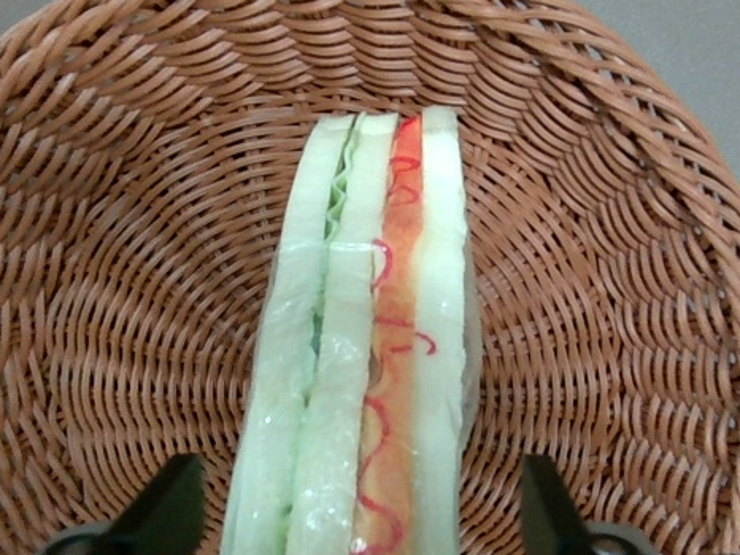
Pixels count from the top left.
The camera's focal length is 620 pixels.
1. how much the gripper must go left-right, up-down and front-back for touching the reddish-brown wicker basket located at (91,201)?
Along the gripper's own axes, the reddish-brown wicker basket located at (91,201) is offset from the fingertips by 4.2 inches to the left, 2.7 inches up and 2.9 inches forward.
2. Give the straight-line distance between the sandwich located at (361,395) and the tool tip.
The separation between the fingertips and the sandwich located at (361,395) measures 1.5 inches.
